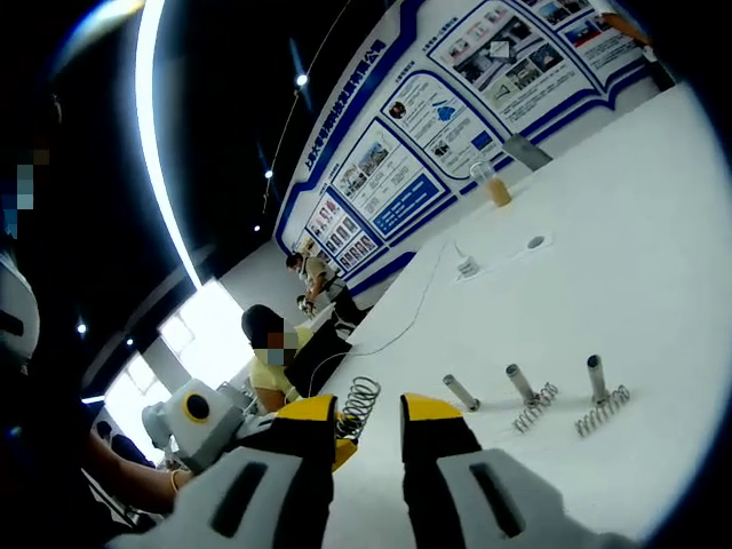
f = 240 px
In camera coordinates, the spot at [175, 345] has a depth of 3.36 m.
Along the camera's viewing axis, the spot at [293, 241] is 4.47 m out.
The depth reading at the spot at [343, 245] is 3.69 m.
